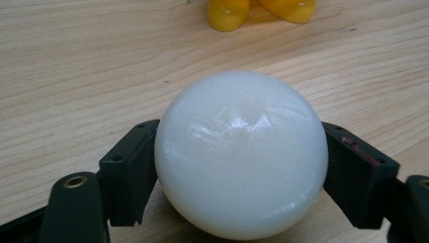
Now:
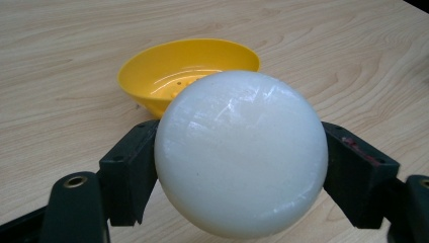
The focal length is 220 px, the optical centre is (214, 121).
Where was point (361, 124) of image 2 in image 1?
out of view
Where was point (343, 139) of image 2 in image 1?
on the gripper
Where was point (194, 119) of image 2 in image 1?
moved
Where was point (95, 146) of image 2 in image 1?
[137, 36]
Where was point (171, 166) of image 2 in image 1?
moved
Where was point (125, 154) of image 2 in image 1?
on the gripper
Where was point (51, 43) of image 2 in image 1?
out of view
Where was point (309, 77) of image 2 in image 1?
out of view
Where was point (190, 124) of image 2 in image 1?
moved
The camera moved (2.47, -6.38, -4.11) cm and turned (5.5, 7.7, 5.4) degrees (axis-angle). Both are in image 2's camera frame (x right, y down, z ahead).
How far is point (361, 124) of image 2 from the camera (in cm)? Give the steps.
Match in image 1: out of view, so can't triangulate
Estimated depth ≈ 25.0 cm
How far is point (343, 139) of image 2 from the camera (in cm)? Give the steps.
Match in image 1: it moves with the camera, so can't triangulate
Estimated depth ≈ 8.0 cm
